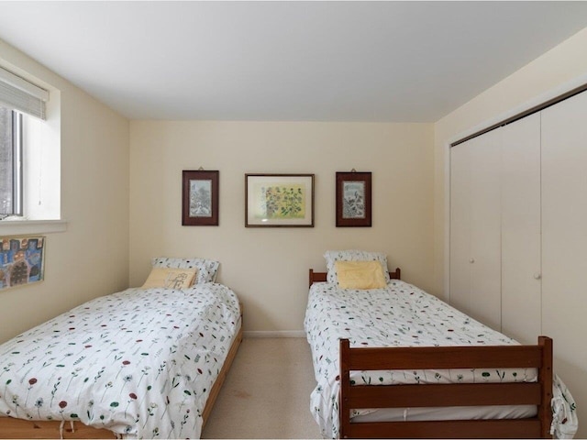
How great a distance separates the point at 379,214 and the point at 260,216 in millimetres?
1348

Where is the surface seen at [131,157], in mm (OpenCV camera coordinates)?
(-1821, -707, 3201)

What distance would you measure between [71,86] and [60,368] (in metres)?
2.16

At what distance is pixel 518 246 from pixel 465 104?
1.43m

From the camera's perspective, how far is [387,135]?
3.23 metres

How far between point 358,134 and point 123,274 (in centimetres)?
303

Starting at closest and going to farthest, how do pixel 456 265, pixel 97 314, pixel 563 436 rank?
1. pixel 563 436
2. pixel 97 314
3. pixel 456 265

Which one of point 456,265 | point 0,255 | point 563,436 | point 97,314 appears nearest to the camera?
point 563,436

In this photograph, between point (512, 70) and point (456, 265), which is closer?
point (512, 70)

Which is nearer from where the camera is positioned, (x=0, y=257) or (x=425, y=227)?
(x=0, y=257)

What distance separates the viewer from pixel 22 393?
1258mm

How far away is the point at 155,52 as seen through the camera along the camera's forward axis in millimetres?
1838

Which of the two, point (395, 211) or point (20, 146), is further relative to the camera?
point (395, 211)

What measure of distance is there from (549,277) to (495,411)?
3.32 feet

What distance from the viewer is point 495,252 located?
233 cm

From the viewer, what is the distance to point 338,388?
134 cm

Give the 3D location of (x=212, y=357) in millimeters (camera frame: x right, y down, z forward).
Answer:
(-532, 899, 1866)

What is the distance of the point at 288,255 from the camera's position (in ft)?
10.5

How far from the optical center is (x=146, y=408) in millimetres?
1247

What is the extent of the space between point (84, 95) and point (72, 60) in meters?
0.60

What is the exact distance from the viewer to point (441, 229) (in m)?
3.12

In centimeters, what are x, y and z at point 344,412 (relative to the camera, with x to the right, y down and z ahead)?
(23, 88, 130)

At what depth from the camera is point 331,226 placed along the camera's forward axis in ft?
10.5
